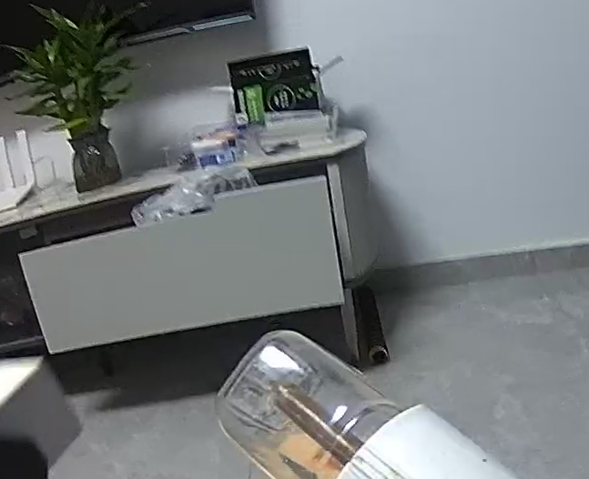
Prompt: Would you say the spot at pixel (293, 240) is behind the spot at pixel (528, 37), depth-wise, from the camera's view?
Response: no

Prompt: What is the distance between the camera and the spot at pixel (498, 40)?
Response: 1.50 metres

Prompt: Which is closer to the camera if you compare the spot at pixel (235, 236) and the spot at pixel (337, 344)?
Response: the spot at pixel (235, 236)

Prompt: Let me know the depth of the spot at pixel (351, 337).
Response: 1.36 metres

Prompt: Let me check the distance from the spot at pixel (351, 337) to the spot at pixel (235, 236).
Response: 0.34 metres

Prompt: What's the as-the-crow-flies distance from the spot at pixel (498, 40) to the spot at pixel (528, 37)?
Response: 0.07 metres

